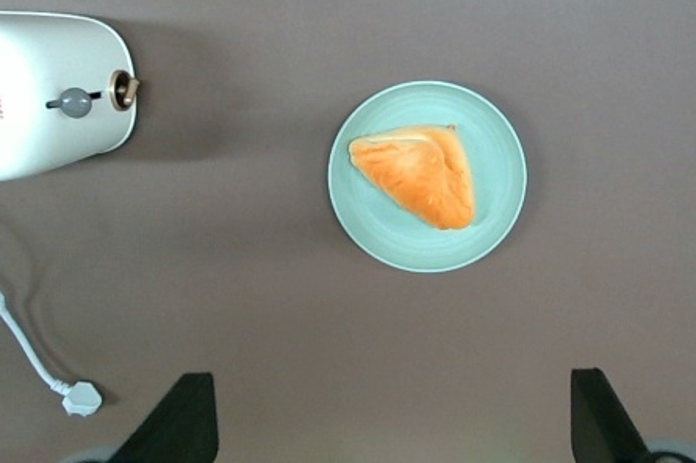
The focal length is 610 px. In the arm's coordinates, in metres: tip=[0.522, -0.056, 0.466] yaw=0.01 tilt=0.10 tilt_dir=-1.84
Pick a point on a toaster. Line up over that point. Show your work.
Toaster: pixel (25, 93)
Going straight down, the gripper lands at: (441, 108)
Offset right in the picture: about -0.313 m
Offset up in the picture: about 0.041 m
Picture right, in the arm's axes = (cos(yaw), sin(yaw)) = (cos(0.01), sin(0.01)) = (1.000, 0.010)
Picture up, in the arm's axes = (-sin(yaw), cos(yaw)) = (-0.010, 1.000)
Move = offset right * picture right + offset up * picture up = -0.313 * (1.000, 0.010) + 0.041 * (-0.010, 1.000) = (-0.313, 0.038) m
Target = tip + move = (0.522, -0.056) + (-0.313, 0.038) = (0.209, -0.018) m
Distance to move = sqrt((-0.313)^2 + 0.038^2) = 0.315 m
Already lined up (within 0.02 m)? 0.315 >= 0.02, so no
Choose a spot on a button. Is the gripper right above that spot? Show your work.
Button: pixel (77, 102)
Going straight down, the gripper lands at: (441, 108)
Offset right in the picture: about -0.289 m
Offset up in the picture: about 0.030 m
Picture right, in the arm's axes = (cos(yaw), sin(yaw)) = (cos(0.01), sin(0.01)) = (1.000, 0.010)
Picture up, in the arm's axes = (-sin(yaw), cos(yaw)) = (-0.010, 1.000)
Move = offset right * picture right + offset up * picture up = -0.289 * (1.000, 0.010) + 0.030 * (-0.010, 1.000) = (-0.289, 0.027) m
Target = tip + move = (0.522, -0.056) + (-0.289, 0.027) = (0.233, -0.029) m
Distance to move = sqrt((-0.289)^2 + 0.027^2) = 0.290 m
Lined up (within 0.02 m)? 0.290 >= 0.02, so no
